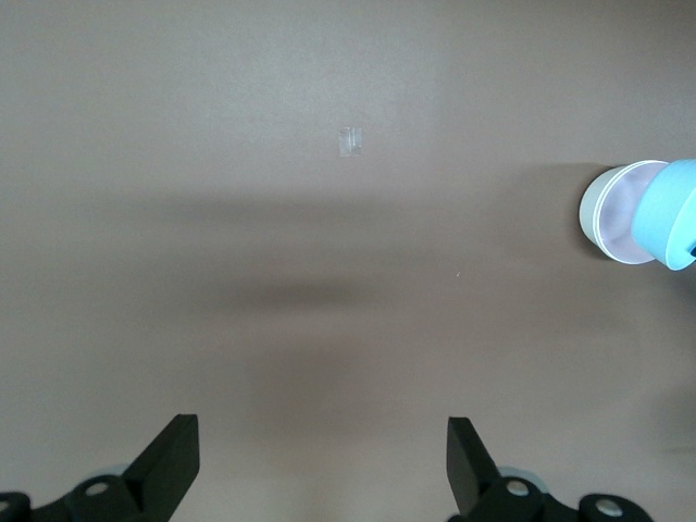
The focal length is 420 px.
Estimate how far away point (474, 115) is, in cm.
47.2
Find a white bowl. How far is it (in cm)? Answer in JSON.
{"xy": [612, 196], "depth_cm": 47.4}
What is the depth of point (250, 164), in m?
0.459
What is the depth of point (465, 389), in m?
0.574
